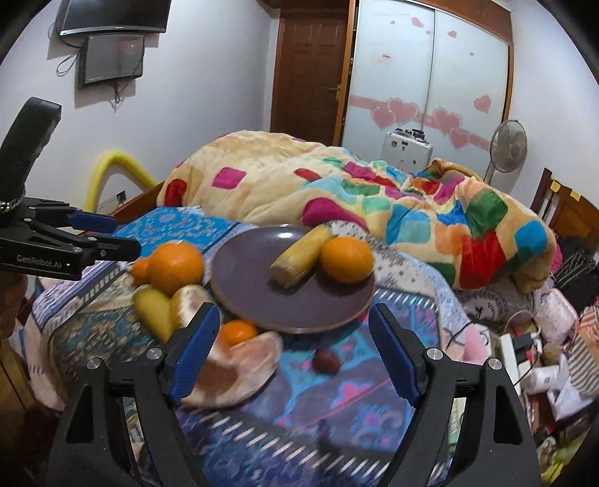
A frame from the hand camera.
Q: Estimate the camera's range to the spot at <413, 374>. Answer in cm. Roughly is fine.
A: 6
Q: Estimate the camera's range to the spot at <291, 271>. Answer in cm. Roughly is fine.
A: 24
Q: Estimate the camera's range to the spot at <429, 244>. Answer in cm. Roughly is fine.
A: 48
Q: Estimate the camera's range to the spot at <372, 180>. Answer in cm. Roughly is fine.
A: 87
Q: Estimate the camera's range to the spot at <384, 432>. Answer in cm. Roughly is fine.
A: 13
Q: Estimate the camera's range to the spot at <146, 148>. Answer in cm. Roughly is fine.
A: 116
